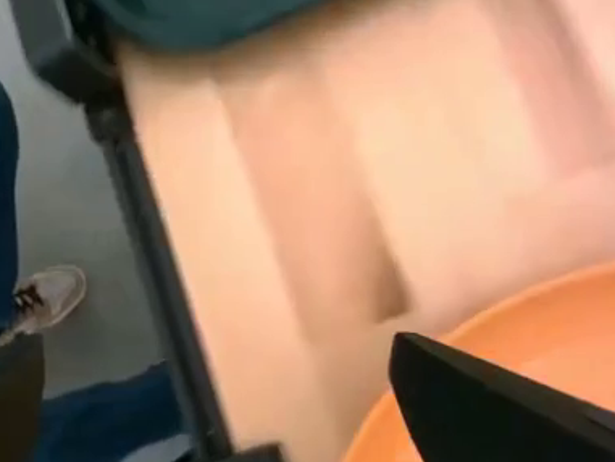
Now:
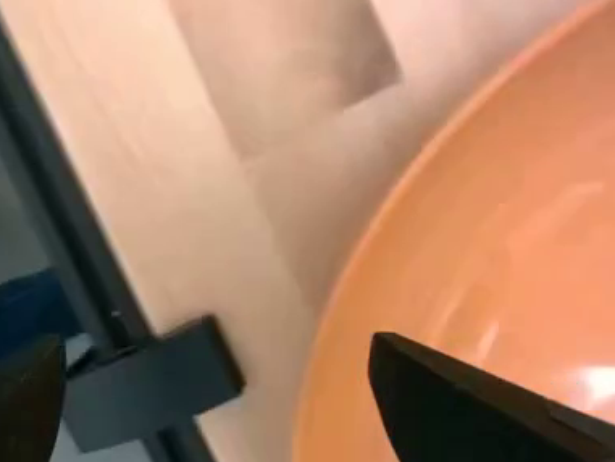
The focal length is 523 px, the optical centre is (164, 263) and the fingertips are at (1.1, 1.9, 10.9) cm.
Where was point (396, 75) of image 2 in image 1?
[413, 307]
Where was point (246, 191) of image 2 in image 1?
[309, 367]
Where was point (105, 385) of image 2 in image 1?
out of view
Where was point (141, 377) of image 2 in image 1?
out of view
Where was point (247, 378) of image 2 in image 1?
out of view
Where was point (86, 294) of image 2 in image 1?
[193, 414]
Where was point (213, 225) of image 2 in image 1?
[285, 384]
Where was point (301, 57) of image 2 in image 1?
[351, 289]
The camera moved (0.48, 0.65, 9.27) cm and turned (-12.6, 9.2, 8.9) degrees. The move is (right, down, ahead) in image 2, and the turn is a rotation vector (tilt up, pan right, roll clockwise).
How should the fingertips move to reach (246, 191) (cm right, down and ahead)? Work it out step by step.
Match in image 1: (309, 367)
Lens distortion: small
Without the rotation = (309, 367) rotated by (12.6, -9.2, -8.9) degrees = (225, 233)
Parallax in y = 233 - 191 = 42 px
Pixels from centre = 233 - 263 = -30 px
Depth = (focal length * move down - pixels from centre * move ahead) / parallax = (523 * 0.65 - (-30) * 9.27) / 42 = (339.95 - (-278.1)) / 42 = 618.05 / 42 = 14.7 cm
Right of the camera = (x - centre x) * depth / focal length = (246 - 164) * 14.7 / 523 = 2.3 cm
Down from the camera = (y - centre y) * depth / focal length = (191 - 263) * 14.7 / 523 = -2.0 cm
Offset = (right, down, depth) - fingertips = (2.3, -2.0, 14.7) - (1.1, 1.9, 10.9) = (1.2, -3.9, 3.8) cm
If I closed now, would that point be between the fingertips? no
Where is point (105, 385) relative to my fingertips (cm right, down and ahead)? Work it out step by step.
Match in image 1: out of view, so can't triangulate
Depth by eye: about 16.1 cm
Right of the camera = (x - centre x) * depth / focal length = (105 - 164) * 16.1 / 523 = -1.8 cm
Down from the camera = (y - centre y) * depth / focal length = (385 - 263) * 16.1 / 523 = 3.8 cm
Offset = (right, down, depth) - fingertips = (-1.8, 3.8, 16.1) - (1.1, 1.9, 10.9) = (-2.9, 1.9, 5.2) cm
If I closed now, would that point be between the fingertips? no
